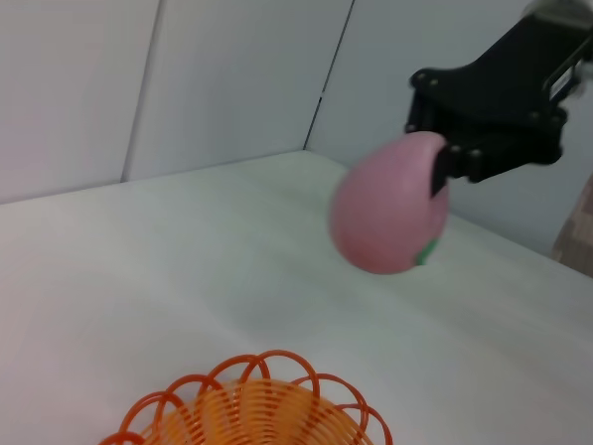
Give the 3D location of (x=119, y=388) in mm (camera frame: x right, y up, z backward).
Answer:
(-97, -91, -334)

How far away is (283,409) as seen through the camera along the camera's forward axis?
327 mm

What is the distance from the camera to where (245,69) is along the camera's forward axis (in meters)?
0.657

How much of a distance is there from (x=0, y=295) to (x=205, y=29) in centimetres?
31.3

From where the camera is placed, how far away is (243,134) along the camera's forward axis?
720mm

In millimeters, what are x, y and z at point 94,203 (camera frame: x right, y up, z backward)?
(-175, 17, -525)

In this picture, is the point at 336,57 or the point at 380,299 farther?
the point at 336,57

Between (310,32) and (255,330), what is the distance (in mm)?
442

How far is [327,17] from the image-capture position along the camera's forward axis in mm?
754

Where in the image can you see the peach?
(386, 211)

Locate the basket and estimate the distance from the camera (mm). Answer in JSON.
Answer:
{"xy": [248, 416], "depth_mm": 320}

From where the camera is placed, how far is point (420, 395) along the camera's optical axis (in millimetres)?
414

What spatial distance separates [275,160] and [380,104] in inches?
6.57

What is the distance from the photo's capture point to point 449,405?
1.356 ft

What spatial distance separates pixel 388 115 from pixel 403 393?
0.500 metres

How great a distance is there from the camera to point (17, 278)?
0.395 meters

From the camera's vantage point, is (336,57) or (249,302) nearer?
(249,302)

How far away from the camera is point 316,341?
0.436m

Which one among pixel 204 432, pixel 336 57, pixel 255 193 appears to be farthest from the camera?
pixel 336 57
